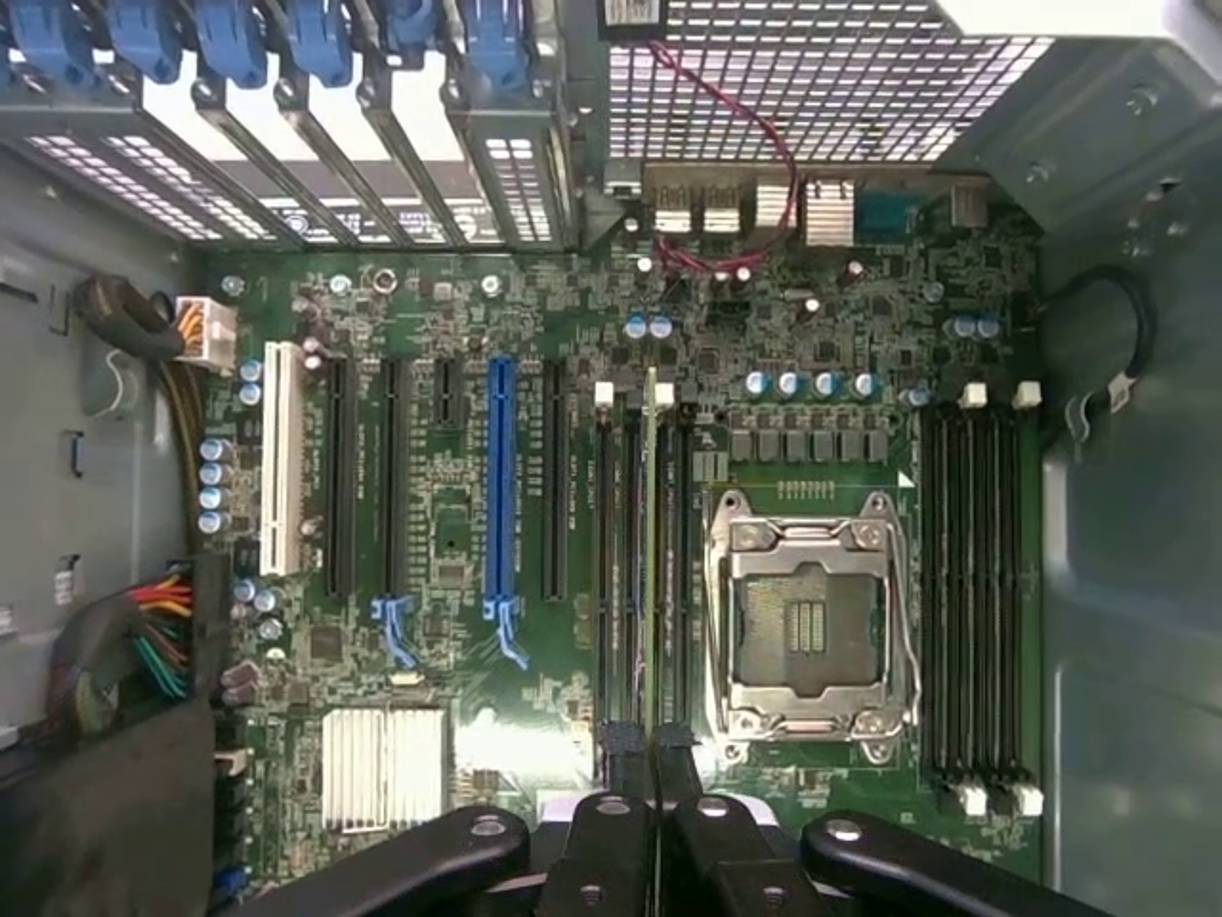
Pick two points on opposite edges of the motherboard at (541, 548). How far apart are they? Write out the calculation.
True size ≈ 30.5 cm
Endpoints: (234, 552), (1037, 542)
Apparent size = √((1037 - 234)² + (552 - 542)²) = 803 px
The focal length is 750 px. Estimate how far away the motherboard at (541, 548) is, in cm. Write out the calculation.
Depth = focal length × true size / apparent size = 750 × 30.5 / 803 = 28.5 cm
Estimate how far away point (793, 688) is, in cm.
28.2
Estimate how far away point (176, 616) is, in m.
0.260
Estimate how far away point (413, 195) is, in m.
0.238
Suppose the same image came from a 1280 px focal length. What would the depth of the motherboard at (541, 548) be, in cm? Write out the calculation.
Depth = focal length × true size / apparent size = 1280 × 30.5 / 803 = 48.6 cm
